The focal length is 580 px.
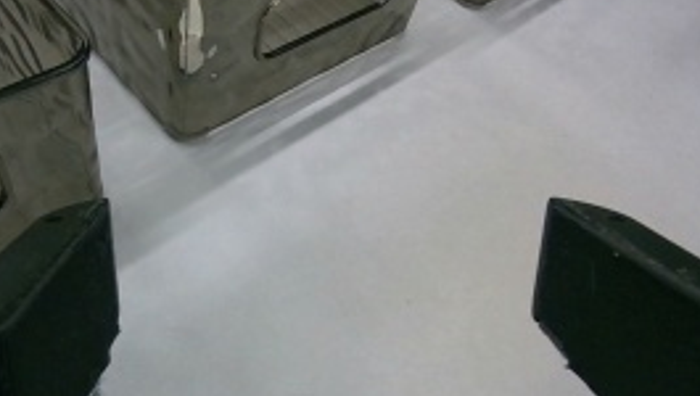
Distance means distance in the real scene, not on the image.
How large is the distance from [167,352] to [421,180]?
12.9 cm

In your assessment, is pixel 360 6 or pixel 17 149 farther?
pixel 360 6

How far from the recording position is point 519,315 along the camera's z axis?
22.8cm

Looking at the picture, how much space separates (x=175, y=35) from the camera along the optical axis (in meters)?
0.189

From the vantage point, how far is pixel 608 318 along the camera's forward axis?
0.086 m

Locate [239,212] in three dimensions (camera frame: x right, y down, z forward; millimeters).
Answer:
(-44, 6, 222)

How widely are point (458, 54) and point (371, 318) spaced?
0.544 feet

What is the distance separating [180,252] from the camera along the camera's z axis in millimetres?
206

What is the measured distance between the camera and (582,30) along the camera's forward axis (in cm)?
35.4

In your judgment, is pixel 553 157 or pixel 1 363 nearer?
pixel 1 363

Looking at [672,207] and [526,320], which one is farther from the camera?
[672,207]

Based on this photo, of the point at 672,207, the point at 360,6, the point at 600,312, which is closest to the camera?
the point at 600,312

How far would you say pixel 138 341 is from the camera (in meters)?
0.183

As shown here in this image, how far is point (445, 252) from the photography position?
0.775ft

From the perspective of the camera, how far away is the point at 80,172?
0.181 m

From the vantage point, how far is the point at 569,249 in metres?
0.092

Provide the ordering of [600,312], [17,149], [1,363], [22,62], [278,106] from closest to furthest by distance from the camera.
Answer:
[1,363] < [600,312] < [17,149] < [22,62] < [278,106]

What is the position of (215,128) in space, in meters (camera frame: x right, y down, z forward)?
(-0.058, -0.030, 0.239)

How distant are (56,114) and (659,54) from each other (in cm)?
33.8

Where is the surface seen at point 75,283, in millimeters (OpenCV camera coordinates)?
(-39, 12, 78)

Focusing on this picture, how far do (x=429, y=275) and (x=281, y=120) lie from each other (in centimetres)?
9.3

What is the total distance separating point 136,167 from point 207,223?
0.125 ft

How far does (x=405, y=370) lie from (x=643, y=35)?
0.903 feet
